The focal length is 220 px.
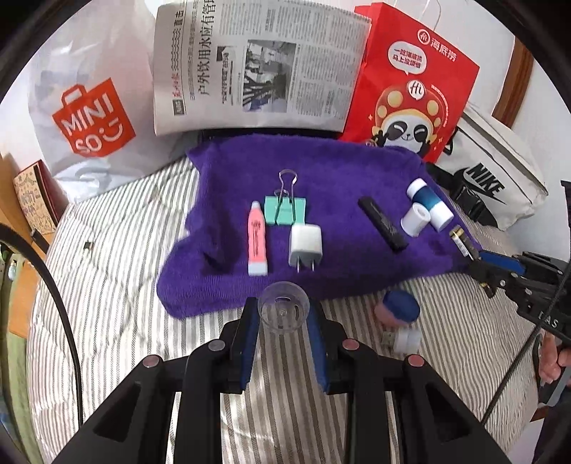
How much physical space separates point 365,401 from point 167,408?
0.07m

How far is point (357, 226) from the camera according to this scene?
0.24 meters

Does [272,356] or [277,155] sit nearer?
[272,356]

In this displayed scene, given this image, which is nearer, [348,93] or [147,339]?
[147,339]

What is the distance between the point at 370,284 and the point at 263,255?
3.79 inches

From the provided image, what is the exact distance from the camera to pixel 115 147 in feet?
0.58

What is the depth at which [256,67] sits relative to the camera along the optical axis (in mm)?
203

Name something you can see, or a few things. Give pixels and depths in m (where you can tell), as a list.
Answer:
- purple towel (343, 168): 0.299 m
- striped bedsheet (114, 250): 0.186 m
- clear plastic cup (284, 311)

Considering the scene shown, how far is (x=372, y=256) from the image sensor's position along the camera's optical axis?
216mm

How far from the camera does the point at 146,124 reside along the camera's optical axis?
186 mm

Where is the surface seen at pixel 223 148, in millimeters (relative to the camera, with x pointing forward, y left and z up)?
(250, 75, 125)

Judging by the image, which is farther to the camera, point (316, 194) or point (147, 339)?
point (316, 194)

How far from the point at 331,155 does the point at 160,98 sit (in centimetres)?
23.8

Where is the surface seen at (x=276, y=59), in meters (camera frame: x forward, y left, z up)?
(0.198, 0.008, 0.234)

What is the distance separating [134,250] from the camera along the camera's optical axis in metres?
0.19

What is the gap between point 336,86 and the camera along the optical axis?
23.4cm

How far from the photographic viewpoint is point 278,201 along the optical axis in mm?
214

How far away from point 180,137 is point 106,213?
144 mm
